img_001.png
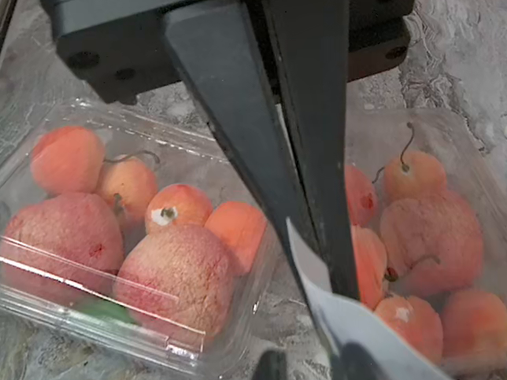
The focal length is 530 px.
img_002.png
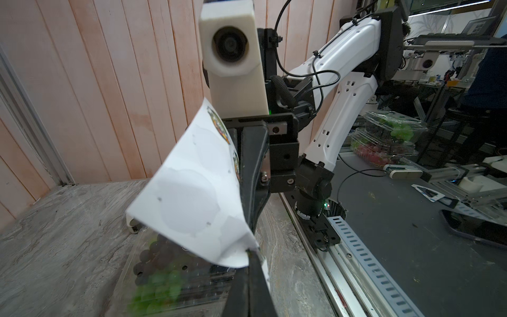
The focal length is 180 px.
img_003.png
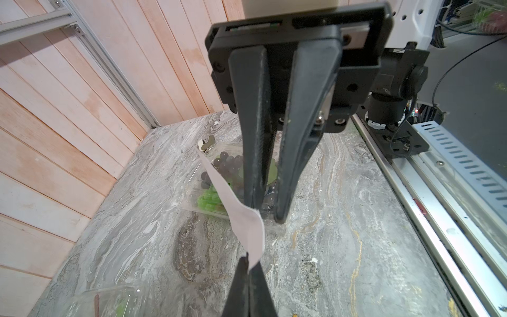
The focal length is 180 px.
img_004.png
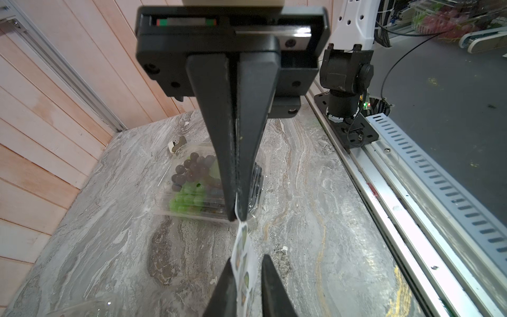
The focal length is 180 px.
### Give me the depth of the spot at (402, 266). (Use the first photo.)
About 34.5 cm.

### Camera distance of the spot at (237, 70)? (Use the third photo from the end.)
Depth: 11.7 cm.

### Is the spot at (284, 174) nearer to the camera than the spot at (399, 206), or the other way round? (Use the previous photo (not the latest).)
The spot at (284, 174) is closer.

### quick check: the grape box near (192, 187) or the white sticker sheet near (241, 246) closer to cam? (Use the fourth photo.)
The white sticker sheet is in front.

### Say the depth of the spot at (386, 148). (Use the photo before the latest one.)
It's 33.3 cm away.

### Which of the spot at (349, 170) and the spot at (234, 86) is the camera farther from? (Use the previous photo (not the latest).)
It's the spot at (349, 170).

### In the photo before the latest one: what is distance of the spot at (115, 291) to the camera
Roughly 32.7 cm.

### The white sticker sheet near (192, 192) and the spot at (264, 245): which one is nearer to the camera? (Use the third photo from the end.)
The white sticker sheet near (192, 192) sits closer.

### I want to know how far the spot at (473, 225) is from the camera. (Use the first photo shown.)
Around 34.5 cm.

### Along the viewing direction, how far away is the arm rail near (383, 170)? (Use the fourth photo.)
31.6 cm from the camera.

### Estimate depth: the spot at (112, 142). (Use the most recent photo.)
Approximately 65.0 cm.

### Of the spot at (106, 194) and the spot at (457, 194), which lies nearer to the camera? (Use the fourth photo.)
Should be the spot at (457, 194).

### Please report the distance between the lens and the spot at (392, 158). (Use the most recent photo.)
Close to 32.4 cm.

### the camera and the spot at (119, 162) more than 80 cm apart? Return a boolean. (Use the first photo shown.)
False

